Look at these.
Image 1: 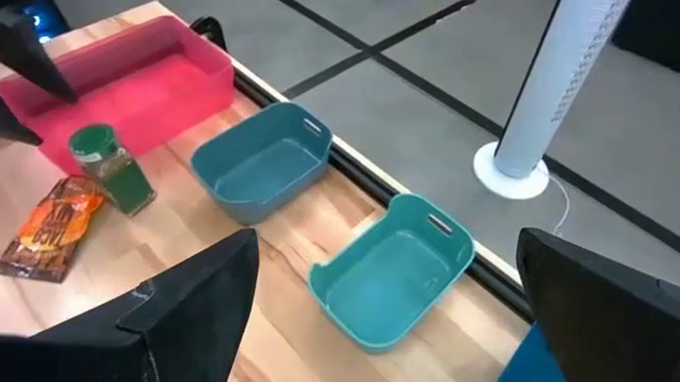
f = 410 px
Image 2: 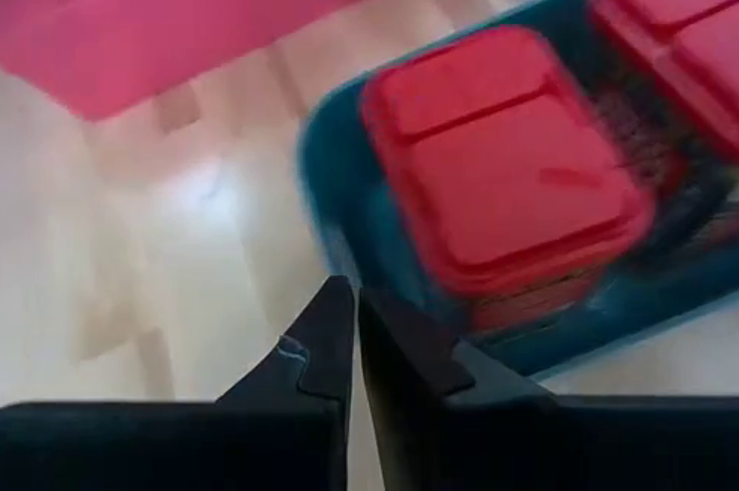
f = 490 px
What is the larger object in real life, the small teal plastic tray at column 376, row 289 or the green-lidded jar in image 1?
small teal plastic tray
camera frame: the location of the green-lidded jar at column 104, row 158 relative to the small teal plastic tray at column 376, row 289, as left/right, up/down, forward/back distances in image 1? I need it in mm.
277 left, 137 up and 18 back
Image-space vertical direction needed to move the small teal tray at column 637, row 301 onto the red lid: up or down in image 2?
up
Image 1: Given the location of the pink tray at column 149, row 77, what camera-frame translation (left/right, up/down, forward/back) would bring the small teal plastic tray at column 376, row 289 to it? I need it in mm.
347 left, 276 up and 209 forward
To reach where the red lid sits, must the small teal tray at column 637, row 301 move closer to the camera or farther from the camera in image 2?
closer
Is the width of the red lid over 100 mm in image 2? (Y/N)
N.
